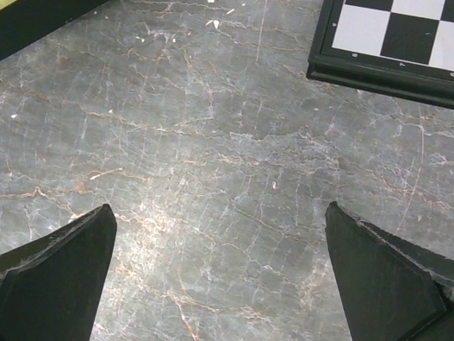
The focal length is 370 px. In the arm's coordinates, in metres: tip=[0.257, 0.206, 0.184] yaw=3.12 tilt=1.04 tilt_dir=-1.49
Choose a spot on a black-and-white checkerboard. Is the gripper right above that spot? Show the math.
Black-and-white checkerboard: at (451, 18)
Where the gripper would land: (256, 218)
Gap right in the image ≈ 0.150 m
Gap up in the image ≈ 0.144 m
Image right, in the arm's axes = (cos(yaw), sin(yaw)) = (cos(3.12), sin(3.12)) = (-1.000, 0.022)
Image up, in the arm's axes = (-sin(yaw), cos(yaw)) = (-0.022, -1.000)
Move = gap right × image right + gap up × image up = 0.150 × (-1.000, 0.022) + 0.144 × (-0.022, -1.000) = (-0.153, -0.141) m
New position = tip + move = (0.257, 0.206) + (-0.153, -0.141) = (0.104, 0.065) m
Length of the move = √((-0.153)² + (-0.141)²) = 0.208 m
Lined up (within 0.02 m)? 0.208 ≥ 0.02, so no
